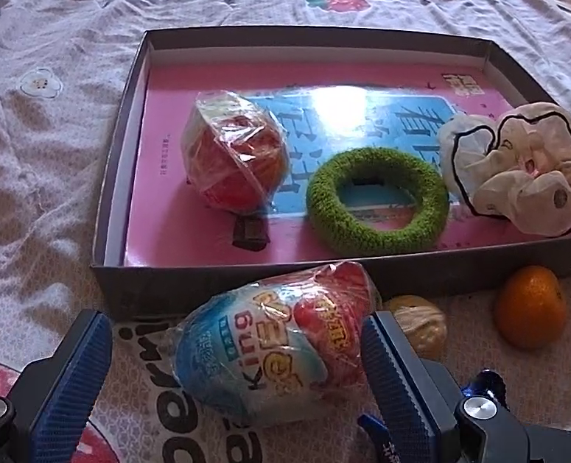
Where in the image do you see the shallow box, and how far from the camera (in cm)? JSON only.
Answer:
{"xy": [130, 114], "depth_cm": 25.9}

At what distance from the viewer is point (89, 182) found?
0.238m

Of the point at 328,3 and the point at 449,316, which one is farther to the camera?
the point at 328,3

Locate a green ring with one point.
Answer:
(376, 199)

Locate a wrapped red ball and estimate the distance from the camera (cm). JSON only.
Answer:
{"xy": [233, 151], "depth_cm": 19.2}

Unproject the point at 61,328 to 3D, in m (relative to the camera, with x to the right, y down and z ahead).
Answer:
(-0.097, 0.045, 0.180)

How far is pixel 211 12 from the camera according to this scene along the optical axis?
0.395 metres

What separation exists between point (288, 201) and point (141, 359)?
11.3cm

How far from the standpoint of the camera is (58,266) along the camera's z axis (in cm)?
20.3

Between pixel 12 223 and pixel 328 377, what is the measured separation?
189mm

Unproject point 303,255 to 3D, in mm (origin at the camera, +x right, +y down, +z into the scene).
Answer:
(9, 12, 220)

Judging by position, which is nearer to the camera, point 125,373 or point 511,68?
point 125,373

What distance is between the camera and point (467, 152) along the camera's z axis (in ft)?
0.727

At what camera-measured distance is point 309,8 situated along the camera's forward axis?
0.422 metres

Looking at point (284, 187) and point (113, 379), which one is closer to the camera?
point (113, 379)

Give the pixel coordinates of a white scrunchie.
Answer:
[530, 173]

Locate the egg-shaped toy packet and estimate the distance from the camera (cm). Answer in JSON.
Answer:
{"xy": [272, 346], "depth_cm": 14.0}

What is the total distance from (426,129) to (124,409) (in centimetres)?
25.5

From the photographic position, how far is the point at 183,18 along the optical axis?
384 mm

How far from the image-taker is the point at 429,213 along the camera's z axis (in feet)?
0.698

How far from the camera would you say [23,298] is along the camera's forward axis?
194mm

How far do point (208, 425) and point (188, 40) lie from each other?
0.911 feet
